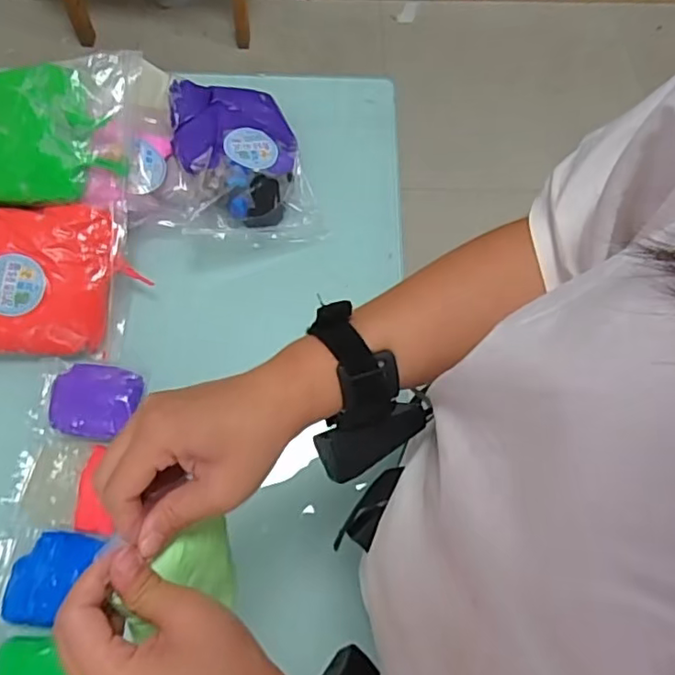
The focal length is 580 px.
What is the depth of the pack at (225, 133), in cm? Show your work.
Opposite edges: (172, 141), (297, 141)
Physical size: about 16.7 cm
Apparent size = 297 - 172 = 125 px
Depth = focal length * physical size / apparent size = 580 * 16.7 / 125 = 77.5 cm
